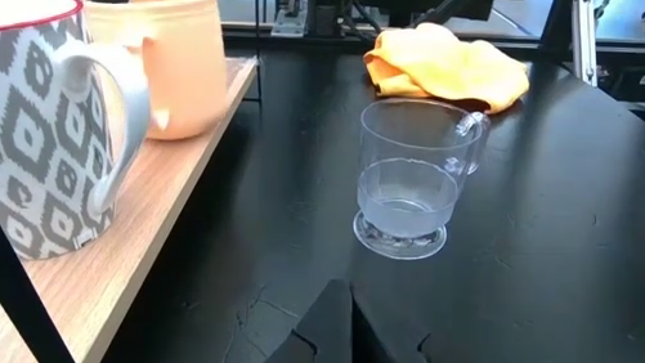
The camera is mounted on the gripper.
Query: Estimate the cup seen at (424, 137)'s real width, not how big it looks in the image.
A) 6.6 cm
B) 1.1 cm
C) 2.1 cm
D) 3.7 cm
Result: A
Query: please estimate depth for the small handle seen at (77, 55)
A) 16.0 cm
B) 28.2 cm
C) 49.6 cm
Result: A
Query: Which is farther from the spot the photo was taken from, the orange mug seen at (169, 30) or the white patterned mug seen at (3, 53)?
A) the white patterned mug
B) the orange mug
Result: B
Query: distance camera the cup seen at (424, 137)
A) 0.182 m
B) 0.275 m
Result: B
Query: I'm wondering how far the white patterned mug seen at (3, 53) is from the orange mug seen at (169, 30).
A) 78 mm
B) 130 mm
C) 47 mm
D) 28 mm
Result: B
